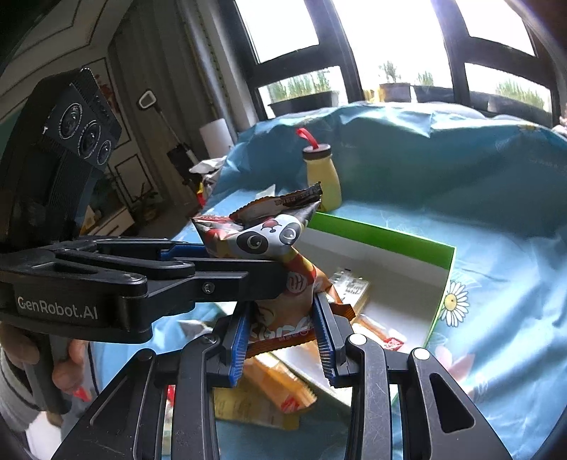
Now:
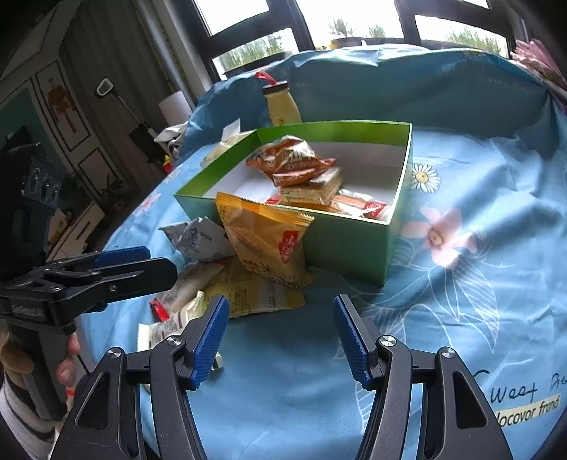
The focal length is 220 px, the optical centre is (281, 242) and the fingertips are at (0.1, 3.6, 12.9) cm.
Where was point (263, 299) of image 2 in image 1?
[264, 415]
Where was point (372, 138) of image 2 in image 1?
[410, 251]
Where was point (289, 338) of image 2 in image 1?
[279, 452]
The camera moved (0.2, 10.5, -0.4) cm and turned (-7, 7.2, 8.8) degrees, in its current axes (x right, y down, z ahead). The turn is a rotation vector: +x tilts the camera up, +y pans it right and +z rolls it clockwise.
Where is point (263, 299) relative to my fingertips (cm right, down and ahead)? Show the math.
Match in image 1: (264, 415)
Lens distortion: too large to triangulate
Estimated depth ≈ 19.3 cm
Right of the camera ≈ -1.6 cm
Down from the camera ≈ 5.2 cm
From the fingertips = (right, down, depth) - fingertips = (-1.6, 5.2, 19.3) - (0.1, 3.6, 12.9) = (-1.7, 1.6, 6.4) cm
Is that point where the fingertips would close? no
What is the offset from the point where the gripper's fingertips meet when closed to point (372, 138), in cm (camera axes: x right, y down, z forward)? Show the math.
Match in image 1: (410, 251)
Lens distortion: too large to triangulate
Estimated depth ≈ 26.4 cm
Right of the camera ≈ 12.9 cm
Down from the camera ≈ -14.7 cm
From the fingertips = (right, down, depth) - fingertips = (12.9, -14.7, 26.4) - (0.1, 3.6, 12.9) = (12.8, -18.3, 13.5) cm
Is that point where the fingertips would close? no
